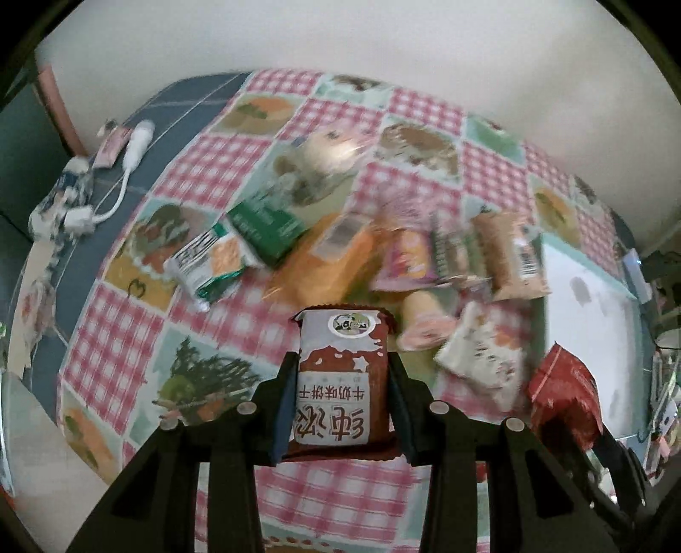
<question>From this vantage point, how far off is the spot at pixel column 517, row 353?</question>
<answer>19.0 centimetres</answer>
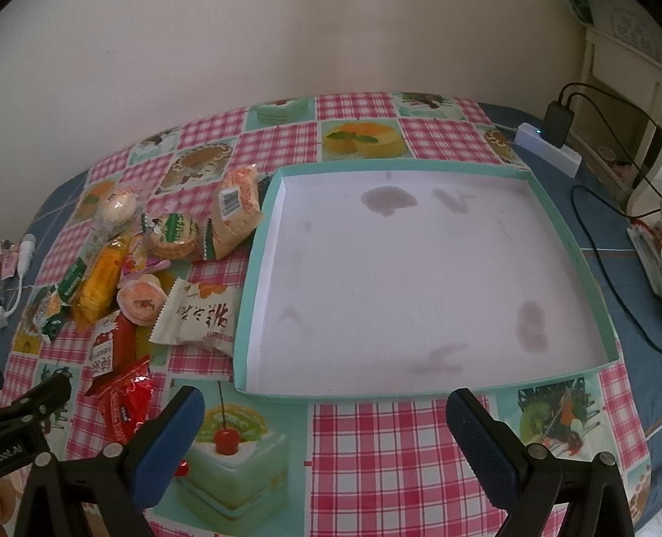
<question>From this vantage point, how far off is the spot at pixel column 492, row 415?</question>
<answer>15.8 centimetres</answer>
